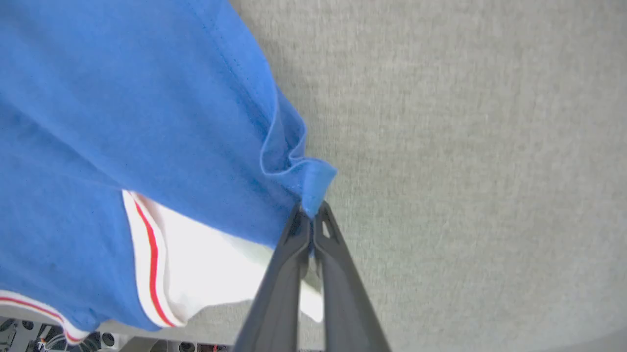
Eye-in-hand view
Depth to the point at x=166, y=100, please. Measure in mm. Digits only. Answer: 119
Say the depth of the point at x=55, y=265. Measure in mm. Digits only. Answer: 141
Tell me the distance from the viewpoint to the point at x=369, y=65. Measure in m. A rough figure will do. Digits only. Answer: 0.13
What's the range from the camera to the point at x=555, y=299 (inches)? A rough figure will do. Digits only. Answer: 6
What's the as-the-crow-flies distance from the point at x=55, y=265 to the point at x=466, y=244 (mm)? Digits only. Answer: 254
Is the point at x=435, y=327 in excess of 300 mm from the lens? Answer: no
